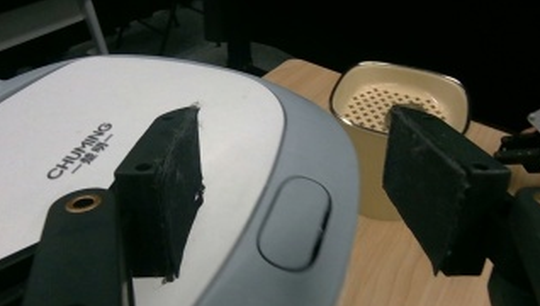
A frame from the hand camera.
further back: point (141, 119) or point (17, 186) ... point (141, 119)
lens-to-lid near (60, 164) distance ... 15.6 cm
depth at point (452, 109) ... 41.5 cm
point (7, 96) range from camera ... 19.2 cm
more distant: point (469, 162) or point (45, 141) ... point (45, 141)
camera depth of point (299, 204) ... 14.0 cm
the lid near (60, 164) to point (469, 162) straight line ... 15.3 cm
